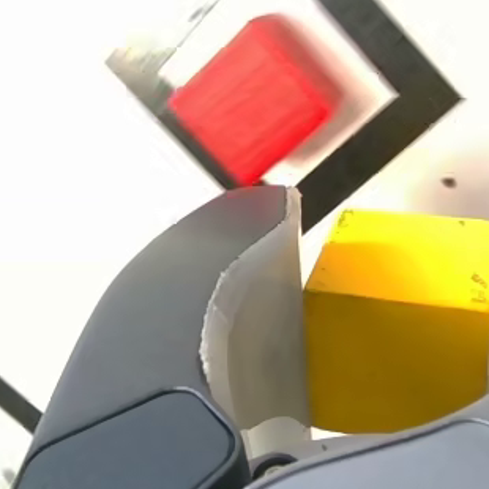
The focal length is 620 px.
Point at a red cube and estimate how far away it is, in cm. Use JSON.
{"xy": [262, 95], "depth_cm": 19.9}
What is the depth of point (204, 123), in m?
0.206
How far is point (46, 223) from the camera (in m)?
0.282
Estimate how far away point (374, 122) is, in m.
0.237
